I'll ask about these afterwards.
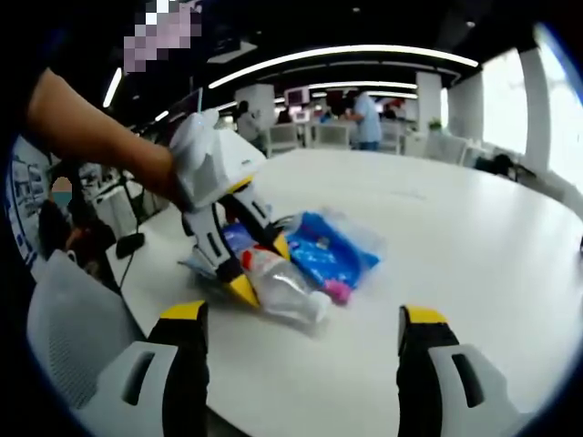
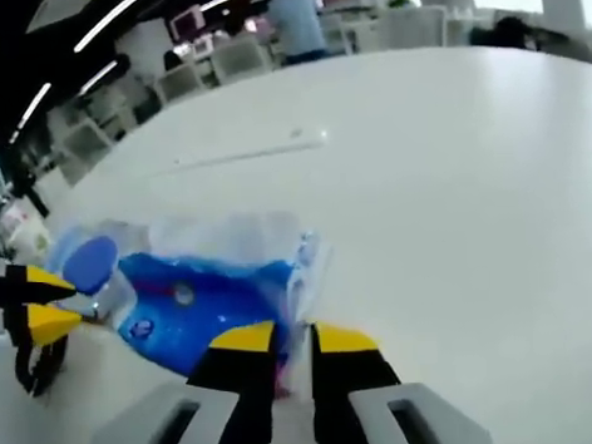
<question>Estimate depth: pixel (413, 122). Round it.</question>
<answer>0.27 m</answer>
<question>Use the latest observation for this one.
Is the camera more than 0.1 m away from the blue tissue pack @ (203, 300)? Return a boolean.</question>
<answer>true</answer>
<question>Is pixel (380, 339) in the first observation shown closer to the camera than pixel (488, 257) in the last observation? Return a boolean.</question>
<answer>false</answer>
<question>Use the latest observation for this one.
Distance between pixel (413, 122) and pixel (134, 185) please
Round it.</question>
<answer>0.42 m</answer>
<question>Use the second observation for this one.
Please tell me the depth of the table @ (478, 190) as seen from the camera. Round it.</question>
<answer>0.17 m</answer>
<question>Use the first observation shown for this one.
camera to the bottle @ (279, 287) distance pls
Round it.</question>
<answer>0.19 m</answer>
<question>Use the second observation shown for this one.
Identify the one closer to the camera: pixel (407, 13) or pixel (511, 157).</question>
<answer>pixel (511, 157)</answer>
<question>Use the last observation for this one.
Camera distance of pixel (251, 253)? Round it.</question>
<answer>0.14 m</answer>
